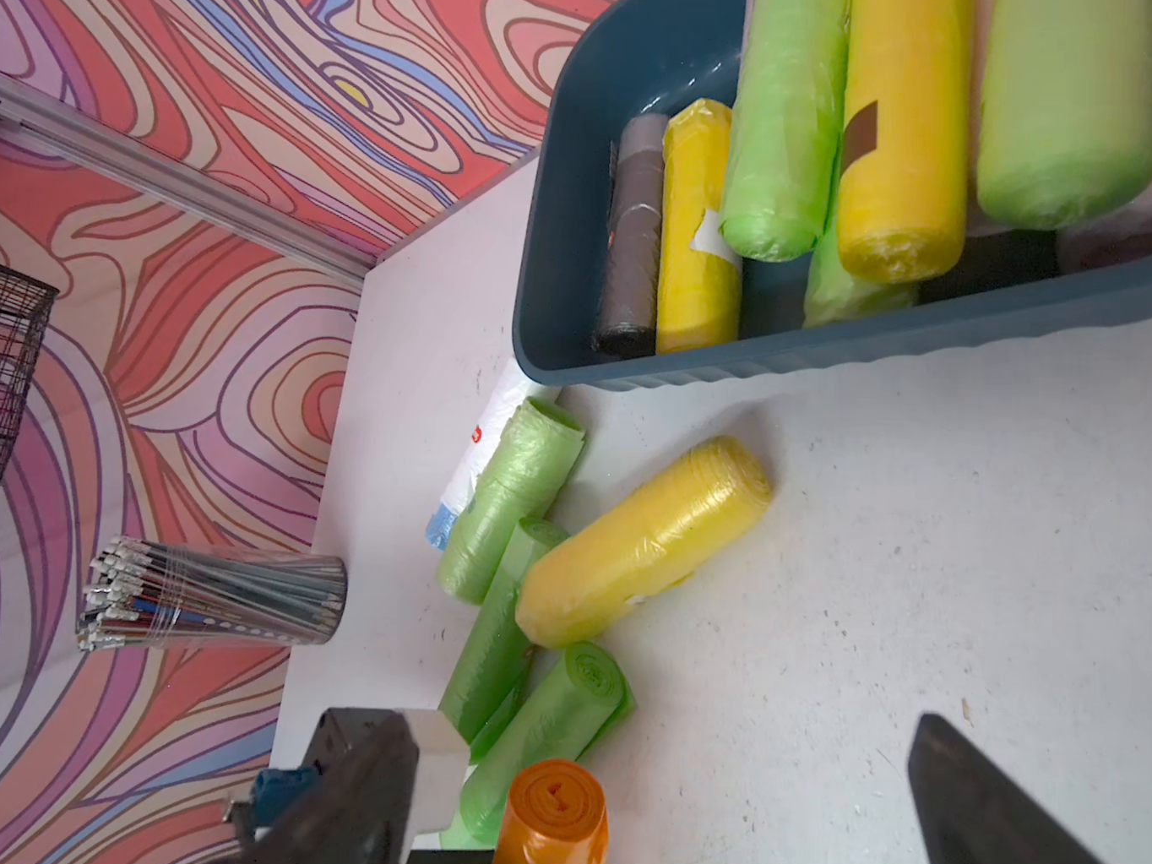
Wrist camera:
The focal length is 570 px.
Vertical direction in the photo, the yellow roll at [707, 499] to the orange roll at [555, 823]: down.
Judged by distance to the camera, the dark teal storage box at [656, 56] versus the orange roll at [555, 823] is farther.
The yellow roll at [707, 499] is the target; the vertical direction the dark teal storage box at [656, 56] needs to travel in the image is down.
